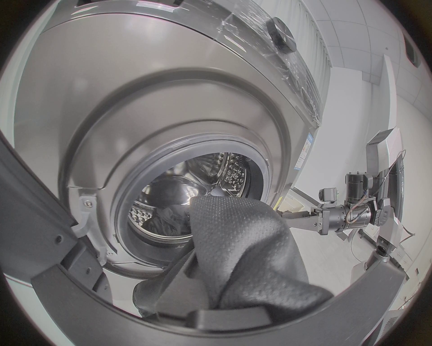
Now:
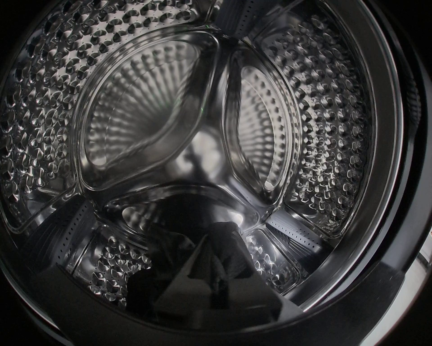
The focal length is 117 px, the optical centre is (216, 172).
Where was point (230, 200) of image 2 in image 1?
[188, 182]
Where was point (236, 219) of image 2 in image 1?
[193, 191]
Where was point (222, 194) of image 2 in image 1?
[184, 179]
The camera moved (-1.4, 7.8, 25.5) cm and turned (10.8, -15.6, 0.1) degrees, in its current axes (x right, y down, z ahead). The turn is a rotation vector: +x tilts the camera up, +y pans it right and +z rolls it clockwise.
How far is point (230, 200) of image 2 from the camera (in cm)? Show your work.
Match in image 1: (188, 182)
Lens distortion: small
Corrected for the turn = (188, 182) rotated by (-10.8, 15.6, -0.1) degrees = (220, 204)
Disparity in x = 220 - 230 = -10 px
Pixels from centre = 220 - 216 = 4 px
Depth = (focal length × move right - pixels from centre × move ahead) / disparity = (117 × (-1.4) - 4 × 25.5) / (-10) = (-163.8 - 102) / (-10) = -265.8 / (-10) = 26.6 cm
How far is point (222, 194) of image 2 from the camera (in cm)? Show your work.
Match in image 1: (184, 179)
Lens distortion: small
Corrected for the turn = (184, 179) rotated by (-10.8, 15.6, -0.1) degrees = (216, 201)
Disparity in y = 201 - 194 = 7 px, too small to triangulate
Depth by eye ≈ 24.9 cm
